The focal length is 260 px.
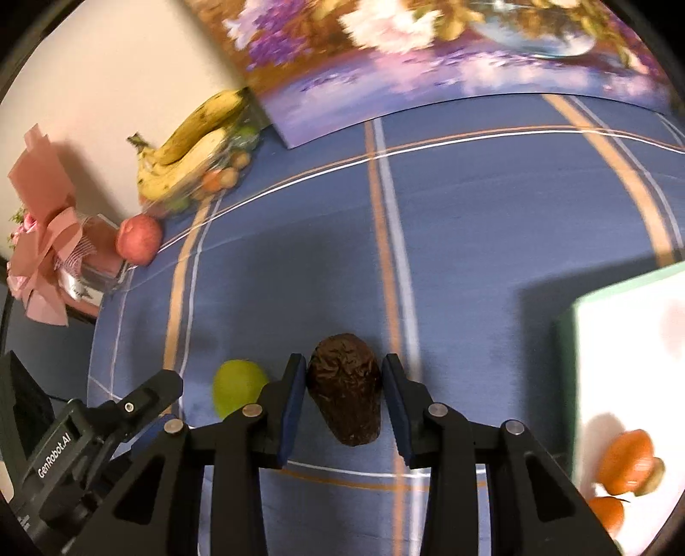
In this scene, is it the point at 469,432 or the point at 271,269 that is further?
the point at 271,269

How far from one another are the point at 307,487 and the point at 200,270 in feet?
0.728

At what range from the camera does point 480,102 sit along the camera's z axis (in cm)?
17.8

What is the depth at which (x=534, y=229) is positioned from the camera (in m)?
0.125

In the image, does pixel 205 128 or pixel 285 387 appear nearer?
pixel 285 387

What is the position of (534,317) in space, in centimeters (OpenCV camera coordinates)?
(10.4, 1.3, 11.3)

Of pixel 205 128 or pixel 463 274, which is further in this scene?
pixel 205 128

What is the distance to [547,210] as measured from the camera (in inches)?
4.88

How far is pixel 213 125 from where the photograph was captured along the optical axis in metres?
0.232

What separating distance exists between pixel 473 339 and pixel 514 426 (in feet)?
0.223

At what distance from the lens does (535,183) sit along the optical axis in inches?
5.21

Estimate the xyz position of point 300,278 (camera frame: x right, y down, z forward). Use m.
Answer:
(-0.029, -0.011, 0.184)

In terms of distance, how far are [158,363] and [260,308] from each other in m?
0.161

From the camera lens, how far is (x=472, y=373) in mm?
120

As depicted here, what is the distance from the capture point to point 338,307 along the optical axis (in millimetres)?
164

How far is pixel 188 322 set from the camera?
225 mm

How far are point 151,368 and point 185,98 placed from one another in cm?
35.8
